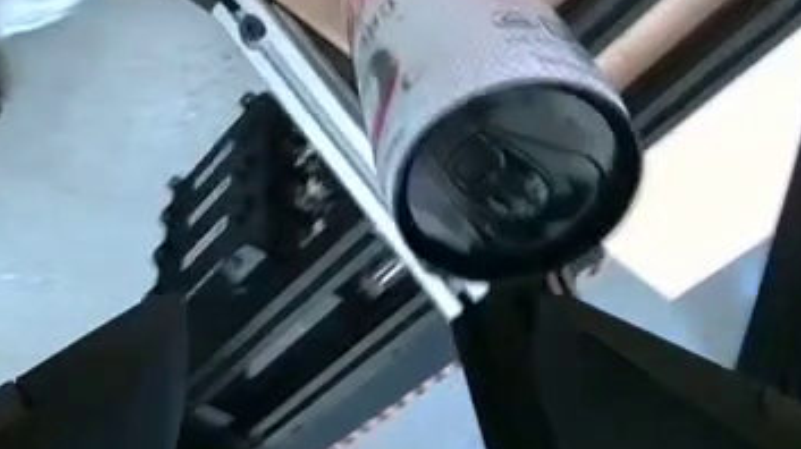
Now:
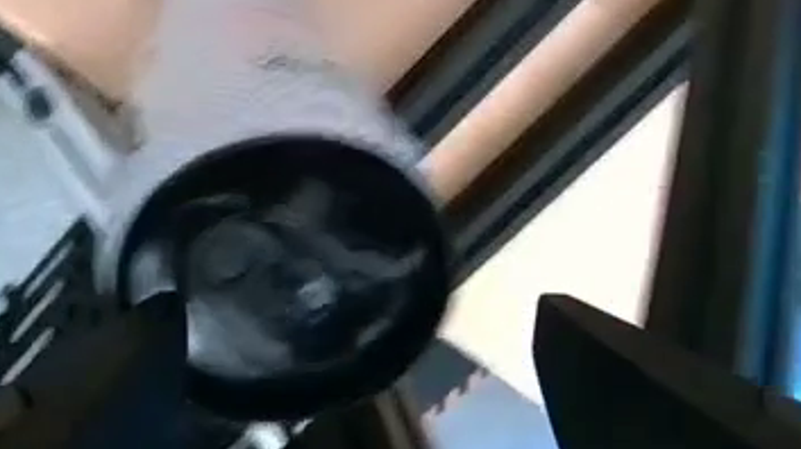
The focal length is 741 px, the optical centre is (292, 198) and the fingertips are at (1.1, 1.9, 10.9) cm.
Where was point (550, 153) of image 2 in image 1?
[707, 59]
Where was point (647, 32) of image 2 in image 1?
out of view
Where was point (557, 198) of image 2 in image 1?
[709, 101]
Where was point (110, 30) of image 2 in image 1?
out of view
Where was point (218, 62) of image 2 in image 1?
[460, 18]
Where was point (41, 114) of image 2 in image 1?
[254, 37]
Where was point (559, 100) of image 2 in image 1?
[718, 12]
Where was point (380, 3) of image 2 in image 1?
out of view
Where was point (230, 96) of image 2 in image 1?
[478, 48]
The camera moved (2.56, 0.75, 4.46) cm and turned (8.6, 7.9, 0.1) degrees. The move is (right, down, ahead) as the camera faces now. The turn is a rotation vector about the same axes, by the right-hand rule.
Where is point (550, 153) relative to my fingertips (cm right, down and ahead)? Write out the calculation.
Match in image 1: (707, 59)
Lens distortion: small
Corrected for the turn = (707, 59) rotated by (-8.6, -7.9, -0.1) degrees = (576, 176)
Disparity in x = 576 − 550 = 26 px
Pixels from centre = 576 − 292 = 284 px
Depth = (focal length × move right − pixels from centre × move ahead) / disparity = (741 × 2.56 − 284 × 4.46) / 26 = (1896.96 − 1266.64) / 26 = 630.32 / 26 = 24.2 cm
Right of the camera = (x − centre x) × depth / focal length = (550 − 292) × 24.2 / 741 = 8.4 cm
Down from the camera = (y − centre y) × depth / focal length = (153 − 198) × 24.2 / 741 = -1.5 cm
From the fingertips = (right, down, depth) − fingertips = (8.4, -1.5, 24.2) − (1.1, 1.9, 10.9) = (7.3, -3.4, 13.3) cm
Would closing now pinch that exact spot? no
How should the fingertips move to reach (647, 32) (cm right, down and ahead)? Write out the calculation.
Match in image 1: out of view, so can't triangulate
Estimated depth ≈ 23.4 cm
Right of the camera = (x − centre x) × depth / focal length = (647 − 292) × 23.4 / 741 = 11.2 cm
Down from the camera = (y − centre y) × depth / focal length = (32 − 198) × 23.4 / 741 = -5.2 cm
From the fingertips = (right, down, depth) − fingertips = (11.2, -5.2, 23.4) − (1.1, 1.9, 10.9) = (10.1, -7.1, 12.5) cm
Would closing now pinch that exact spot? no
